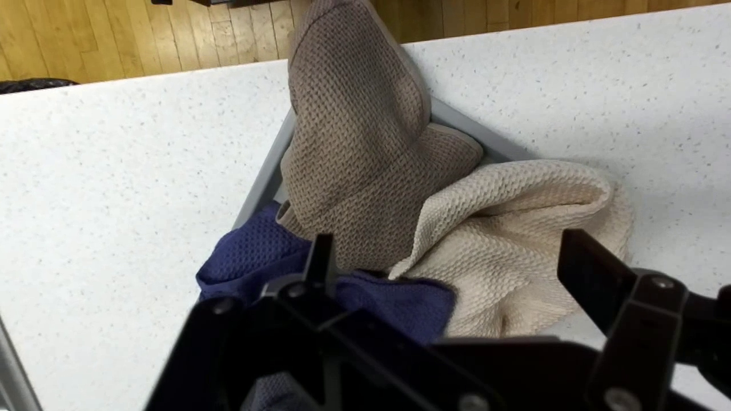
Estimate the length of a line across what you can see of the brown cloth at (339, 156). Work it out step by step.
Actual size ≈ 17.0 cm
Edges: (286, 227), (411, 61)
Size in the image = sqrt((411 - 286)^2 + (227 - 61)^2) = 208 px
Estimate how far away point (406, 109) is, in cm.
33.9
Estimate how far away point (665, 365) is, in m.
0.077
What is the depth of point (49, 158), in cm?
40.1
